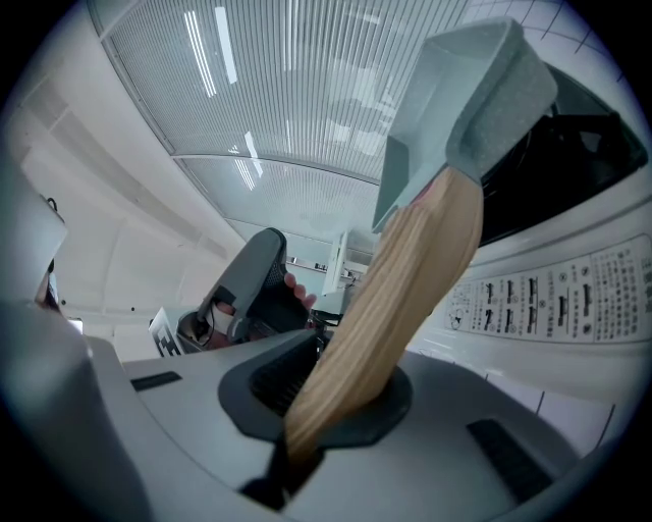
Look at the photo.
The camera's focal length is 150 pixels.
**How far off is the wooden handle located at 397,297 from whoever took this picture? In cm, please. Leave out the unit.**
5.7

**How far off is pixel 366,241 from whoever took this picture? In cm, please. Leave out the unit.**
169.7

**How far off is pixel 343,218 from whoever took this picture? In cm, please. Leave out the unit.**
137.4

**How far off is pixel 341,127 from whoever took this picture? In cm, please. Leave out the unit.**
59.2

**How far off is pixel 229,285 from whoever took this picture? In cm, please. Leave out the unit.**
11.3

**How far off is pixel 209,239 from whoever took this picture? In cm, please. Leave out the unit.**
301.5

